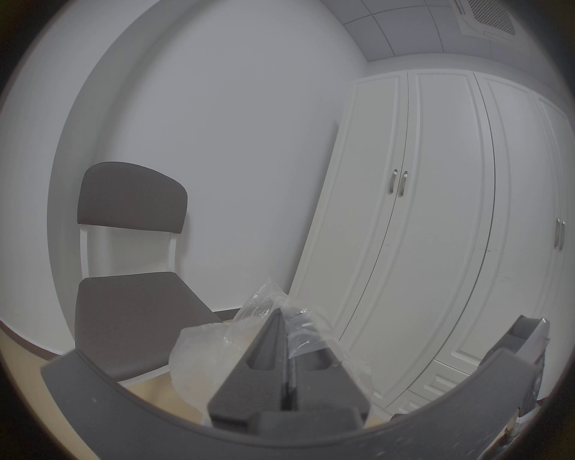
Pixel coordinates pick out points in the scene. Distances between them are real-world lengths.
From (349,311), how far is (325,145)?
1082mm

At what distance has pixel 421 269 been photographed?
1.485ft

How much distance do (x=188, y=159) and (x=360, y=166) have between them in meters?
0.796

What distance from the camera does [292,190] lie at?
97.6 centimetres

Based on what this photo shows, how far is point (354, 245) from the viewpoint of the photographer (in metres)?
0.669

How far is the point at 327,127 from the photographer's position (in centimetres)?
100.3

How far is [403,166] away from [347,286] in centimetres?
59.0

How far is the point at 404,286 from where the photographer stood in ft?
1.606

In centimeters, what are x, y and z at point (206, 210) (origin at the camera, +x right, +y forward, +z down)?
(-38.3, 67.6, -9.5)

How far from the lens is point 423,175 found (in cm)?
47.8

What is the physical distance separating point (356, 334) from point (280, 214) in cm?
77.7

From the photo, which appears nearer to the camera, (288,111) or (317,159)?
(288,111)

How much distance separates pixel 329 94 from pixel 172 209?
129.9 cm

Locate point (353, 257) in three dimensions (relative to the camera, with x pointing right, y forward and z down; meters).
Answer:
(0.298, 0.664, 0.122)

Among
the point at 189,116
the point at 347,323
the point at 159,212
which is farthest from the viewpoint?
the point at 347,323

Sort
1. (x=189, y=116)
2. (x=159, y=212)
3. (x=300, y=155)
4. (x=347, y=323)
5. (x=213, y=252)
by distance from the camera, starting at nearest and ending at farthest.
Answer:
(x=159, y=212) < (x=189, y=116) < (x=347, y=323) < (x=213, y=252) < (x=300, y=155)

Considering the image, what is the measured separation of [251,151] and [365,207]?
619mm

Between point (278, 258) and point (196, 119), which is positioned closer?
point (196, 119)

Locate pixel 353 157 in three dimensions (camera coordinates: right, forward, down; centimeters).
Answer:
(34.0, 71.9, -37.6)

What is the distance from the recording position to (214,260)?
2.540ft

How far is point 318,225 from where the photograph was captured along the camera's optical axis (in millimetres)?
831

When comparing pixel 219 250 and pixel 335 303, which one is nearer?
pixel 335 303

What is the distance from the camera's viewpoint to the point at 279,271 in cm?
111.8
